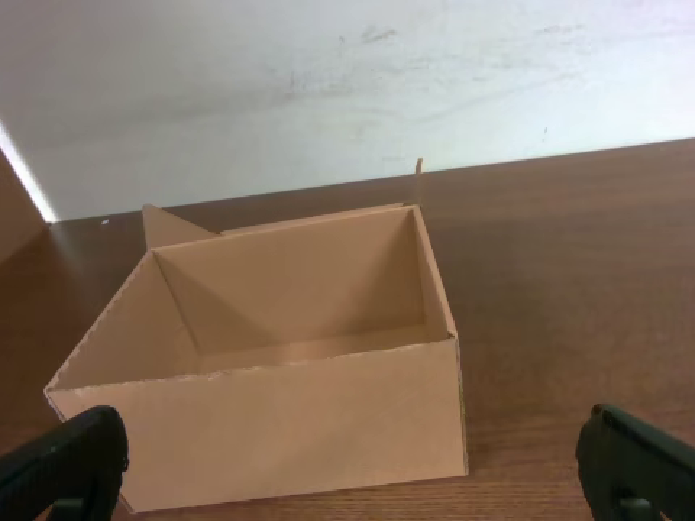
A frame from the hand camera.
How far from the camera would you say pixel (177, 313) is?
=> 361 millimeters
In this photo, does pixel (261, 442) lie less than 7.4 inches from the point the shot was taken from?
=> no
